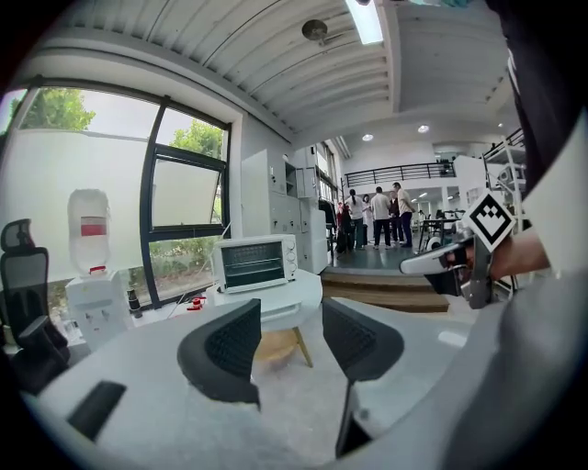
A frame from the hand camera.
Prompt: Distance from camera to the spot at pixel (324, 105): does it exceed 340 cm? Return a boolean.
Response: false

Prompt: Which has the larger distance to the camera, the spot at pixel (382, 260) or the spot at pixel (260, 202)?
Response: the spot at pixel (382, 260)

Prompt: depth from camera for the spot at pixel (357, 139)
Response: 590 cm

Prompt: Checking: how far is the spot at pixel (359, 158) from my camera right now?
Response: 606 cm

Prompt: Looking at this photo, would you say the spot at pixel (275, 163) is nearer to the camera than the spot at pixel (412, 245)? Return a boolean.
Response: true

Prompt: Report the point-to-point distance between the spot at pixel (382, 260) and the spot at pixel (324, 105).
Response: 297 cm

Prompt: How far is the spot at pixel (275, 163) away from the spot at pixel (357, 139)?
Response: 689 cm

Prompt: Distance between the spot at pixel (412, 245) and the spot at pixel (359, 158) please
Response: 493 cm

